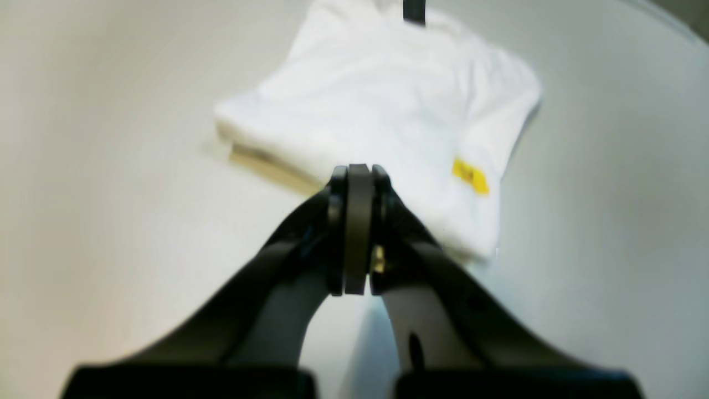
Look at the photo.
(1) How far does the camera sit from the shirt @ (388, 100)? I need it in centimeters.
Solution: ~26.2 cm
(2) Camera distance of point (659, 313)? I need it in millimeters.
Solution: ~232 mm
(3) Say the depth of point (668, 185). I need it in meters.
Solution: ~0.300 m
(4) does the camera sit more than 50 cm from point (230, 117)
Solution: Nope
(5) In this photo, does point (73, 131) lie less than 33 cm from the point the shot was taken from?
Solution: Yep
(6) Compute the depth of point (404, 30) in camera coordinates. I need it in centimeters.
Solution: ~31.6 cm
